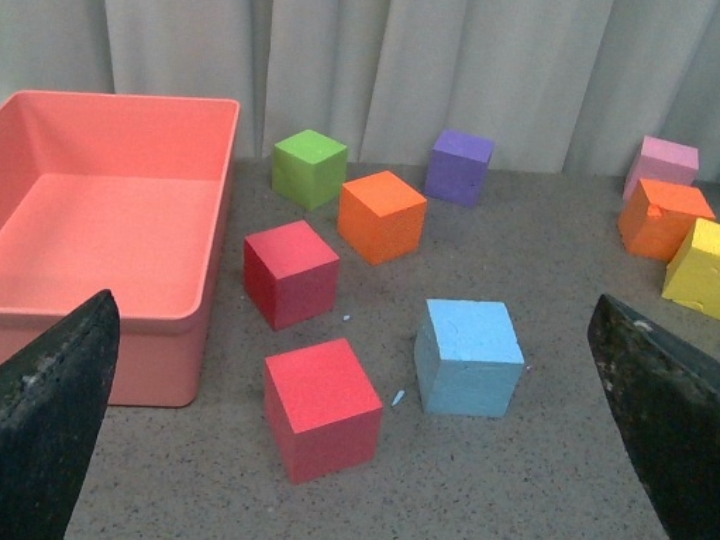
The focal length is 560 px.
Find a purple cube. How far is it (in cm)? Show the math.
Position in the image: (460, 158)
Endpoints: (449, 201), (466, 134)
Apparent size = √((466 − 449)² + (201 − 134)²) = 69 px
Actual size ≈ 8.2 cm
Depth = focal length × actual size ÷ apparent size = 560 × 8.2 ÷ 69 = 66.6 cm
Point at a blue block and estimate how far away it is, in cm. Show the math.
Position in the image: (469, 360)
Endpoints: (466, 415), (471, 302)
Apparent size = √((471 − 466)² + (415 − 302)²) = 113 px
Actual size ≈ 8.3 cm
Depth = focal length × actual size ÷ apparent size = 560 × 8.3 ÷ 113 = 41.1 cm
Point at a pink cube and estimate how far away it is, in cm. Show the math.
Position in the image: (290, 268)
Endpoints: (275, 228), (309, 318)
Apparent size = √((309 − 275)² + (318 − 228)²) = 96 px
Actual size ≈ 8.3 cm
Depth = focal length × actual size ÷ apparent size = 560 × 8.3 ÷ 96 = 48.4 cm
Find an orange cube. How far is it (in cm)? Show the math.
Position in the image: (660, 215)
Endpoints: (625, 248), (691, 186)
Apparent size = √((691 − 625)² + (248 − 186)²) = 91 px
Actual size ≈ 9.7 cm
Depth = focal length × actual size ÷ apparent size = 560 × 9.7 ÷ 91 = 59.7 cm
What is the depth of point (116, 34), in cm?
65.7
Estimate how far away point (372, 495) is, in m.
0.365
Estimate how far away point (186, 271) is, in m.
0.538
